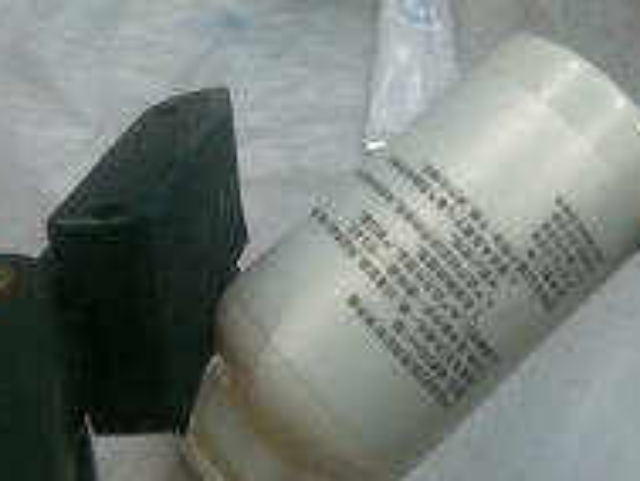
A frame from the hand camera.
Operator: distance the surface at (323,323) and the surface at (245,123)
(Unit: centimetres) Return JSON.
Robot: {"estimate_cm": 16.3}
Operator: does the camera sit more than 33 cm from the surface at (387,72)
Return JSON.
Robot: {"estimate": false}
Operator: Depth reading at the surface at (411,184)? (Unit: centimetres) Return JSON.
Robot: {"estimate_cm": 7.2}
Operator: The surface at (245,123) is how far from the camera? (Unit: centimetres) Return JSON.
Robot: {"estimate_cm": 22.7}
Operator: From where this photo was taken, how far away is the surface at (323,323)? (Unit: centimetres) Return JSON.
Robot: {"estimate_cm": 7.2}
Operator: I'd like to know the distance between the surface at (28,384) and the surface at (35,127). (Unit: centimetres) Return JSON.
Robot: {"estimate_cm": 18.4}
